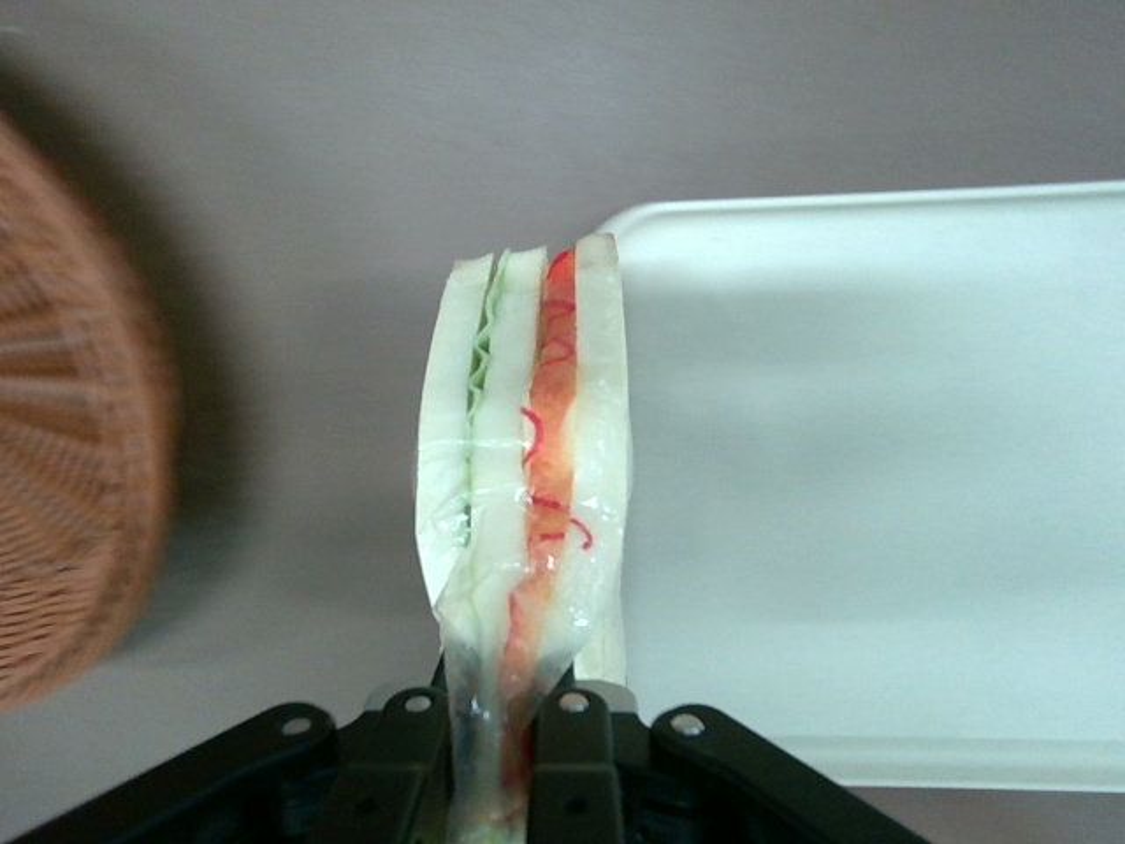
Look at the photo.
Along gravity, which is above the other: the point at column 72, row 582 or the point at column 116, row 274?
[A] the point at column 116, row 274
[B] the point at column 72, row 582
[A] the point at column 116, row 274
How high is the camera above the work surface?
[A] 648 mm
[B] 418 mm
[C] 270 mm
[C] 270 mm
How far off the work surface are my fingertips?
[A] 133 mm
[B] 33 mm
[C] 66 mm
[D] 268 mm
[A] 133 mm
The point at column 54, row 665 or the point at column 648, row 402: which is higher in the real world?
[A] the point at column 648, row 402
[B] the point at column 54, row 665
[B] the point at column 54, row 665
